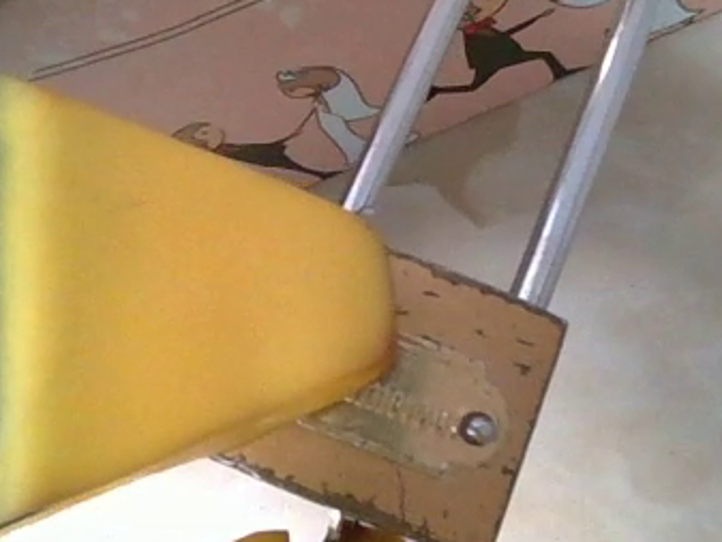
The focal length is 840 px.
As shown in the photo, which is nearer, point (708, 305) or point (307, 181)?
point (708, 305)

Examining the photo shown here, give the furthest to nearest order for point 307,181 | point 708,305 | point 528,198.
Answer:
point 307,181 → point 528,198 → point 708,305

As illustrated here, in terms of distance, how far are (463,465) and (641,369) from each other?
0.06 metres

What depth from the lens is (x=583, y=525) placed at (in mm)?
137

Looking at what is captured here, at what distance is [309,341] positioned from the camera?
0.08 meters

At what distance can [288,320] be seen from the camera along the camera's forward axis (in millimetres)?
75

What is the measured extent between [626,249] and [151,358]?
0.10 m

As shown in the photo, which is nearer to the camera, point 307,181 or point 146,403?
point 146,403

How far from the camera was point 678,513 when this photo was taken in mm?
130

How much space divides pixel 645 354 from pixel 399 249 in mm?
53

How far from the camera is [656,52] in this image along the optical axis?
149mm

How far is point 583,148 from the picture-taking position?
9.4 cm

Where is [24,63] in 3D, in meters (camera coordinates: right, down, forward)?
(-0.055, -0.034, 0.133)

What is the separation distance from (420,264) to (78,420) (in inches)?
1.54

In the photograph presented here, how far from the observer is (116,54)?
0.440ft

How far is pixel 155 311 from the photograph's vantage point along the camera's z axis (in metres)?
0.07

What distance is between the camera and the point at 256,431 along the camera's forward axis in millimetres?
73

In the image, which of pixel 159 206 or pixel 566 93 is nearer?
pixel 159 206

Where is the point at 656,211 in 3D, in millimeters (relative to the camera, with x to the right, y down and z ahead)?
(49, -10, 142)

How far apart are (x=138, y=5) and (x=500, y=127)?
0.241ft

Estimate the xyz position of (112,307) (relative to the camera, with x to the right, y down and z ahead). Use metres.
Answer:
(-0.019, 0.003, 0.064)

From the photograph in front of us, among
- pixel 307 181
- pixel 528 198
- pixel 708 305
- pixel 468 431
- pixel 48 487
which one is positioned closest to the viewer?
pixel 48 487

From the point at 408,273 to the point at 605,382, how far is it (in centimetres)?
6.7
